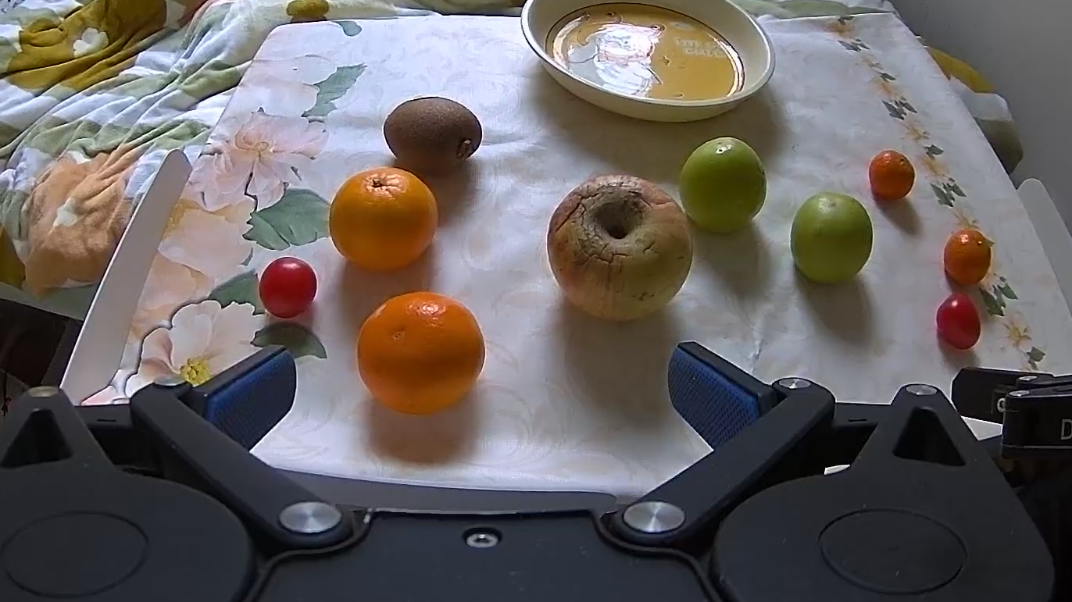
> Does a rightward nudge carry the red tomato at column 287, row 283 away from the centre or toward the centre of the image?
toward the centre
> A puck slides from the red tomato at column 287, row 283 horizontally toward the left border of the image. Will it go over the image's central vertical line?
no
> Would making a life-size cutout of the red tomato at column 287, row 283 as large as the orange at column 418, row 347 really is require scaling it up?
yes
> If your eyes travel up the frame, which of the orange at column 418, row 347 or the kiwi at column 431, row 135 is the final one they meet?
the kiwi
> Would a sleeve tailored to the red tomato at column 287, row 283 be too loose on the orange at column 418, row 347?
no
